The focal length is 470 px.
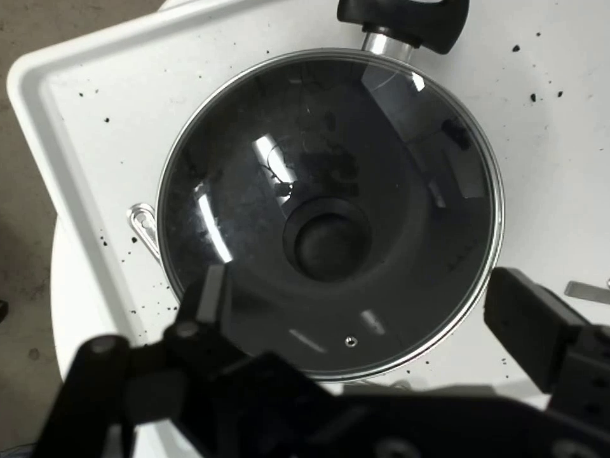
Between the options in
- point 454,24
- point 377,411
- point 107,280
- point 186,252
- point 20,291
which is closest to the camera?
point 377,411

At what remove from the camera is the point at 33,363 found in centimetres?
143.8

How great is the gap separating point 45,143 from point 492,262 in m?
0.406

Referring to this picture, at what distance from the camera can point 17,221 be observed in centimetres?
129.3

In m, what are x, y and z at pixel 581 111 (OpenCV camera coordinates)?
(0.248, -0.106, 0.441)

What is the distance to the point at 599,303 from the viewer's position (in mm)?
489

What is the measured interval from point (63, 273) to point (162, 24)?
279mm

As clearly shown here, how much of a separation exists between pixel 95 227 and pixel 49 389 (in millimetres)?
1286

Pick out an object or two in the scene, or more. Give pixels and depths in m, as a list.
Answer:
- central knob (328, 248): 0.295 m

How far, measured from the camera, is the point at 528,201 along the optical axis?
462 millimetres

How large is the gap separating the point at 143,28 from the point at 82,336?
1.088ft

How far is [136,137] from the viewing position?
17.35 inches

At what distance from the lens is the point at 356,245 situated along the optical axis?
0.297m

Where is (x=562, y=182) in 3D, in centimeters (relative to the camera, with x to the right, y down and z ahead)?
(24.0, -4.3, 45.8)

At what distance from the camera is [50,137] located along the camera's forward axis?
1.427ft

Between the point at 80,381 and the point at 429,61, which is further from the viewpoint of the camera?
the point at 429,61

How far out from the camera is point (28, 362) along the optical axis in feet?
4.718

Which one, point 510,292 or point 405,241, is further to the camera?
point 405,241
